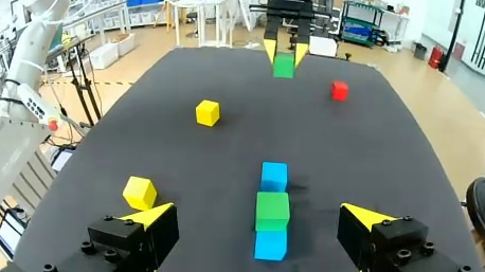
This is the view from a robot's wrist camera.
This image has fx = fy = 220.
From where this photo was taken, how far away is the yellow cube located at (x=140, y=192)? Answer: 22.4 cm
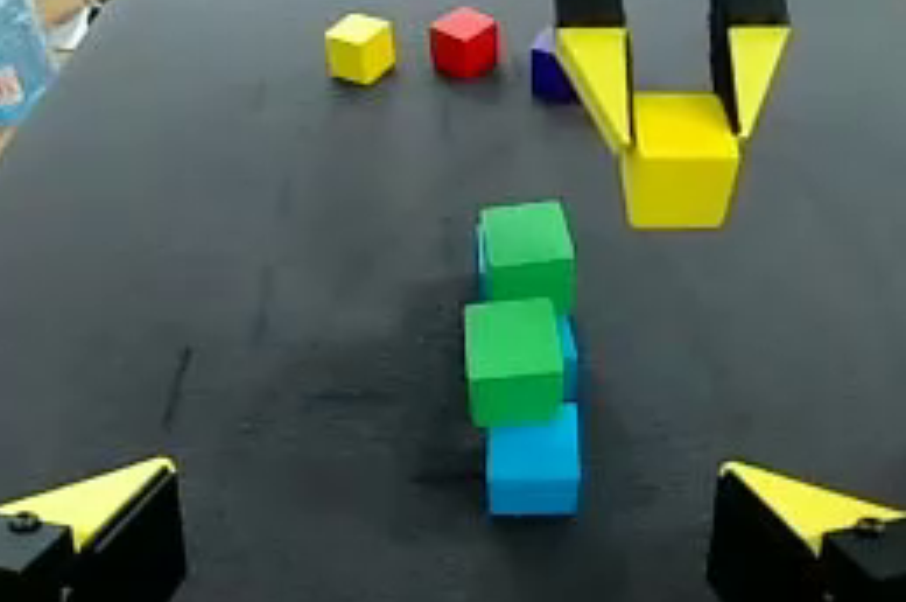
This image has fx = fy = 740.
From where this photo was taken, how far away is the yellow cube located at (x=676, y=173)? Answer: 21.0 cm
